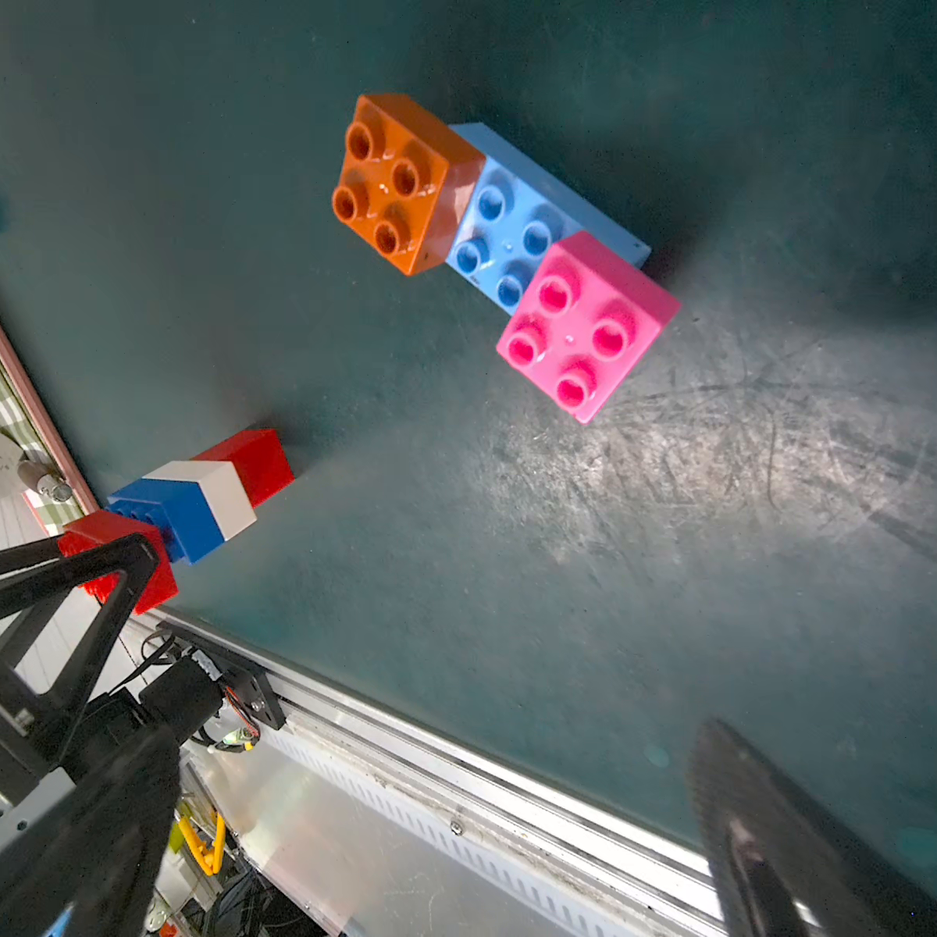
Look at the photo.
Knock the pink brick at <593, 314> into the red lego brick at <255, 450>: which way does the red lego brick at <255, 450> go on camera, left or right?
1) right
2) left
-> 2) left
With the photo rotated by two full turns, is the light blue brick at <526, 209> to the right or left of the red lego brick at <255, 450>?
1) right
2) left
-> 1) right
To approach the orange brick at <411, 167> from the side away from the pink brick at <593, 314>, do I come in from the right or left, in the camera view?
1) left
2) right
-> 1) left
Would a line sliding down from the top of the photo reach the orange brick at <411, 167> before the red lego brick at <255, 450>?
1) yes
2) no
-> 1) yes
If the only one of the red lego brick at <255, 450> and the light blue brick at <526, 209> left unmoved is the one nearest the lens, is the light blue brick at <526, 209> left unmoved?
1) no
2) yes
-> 2) yes
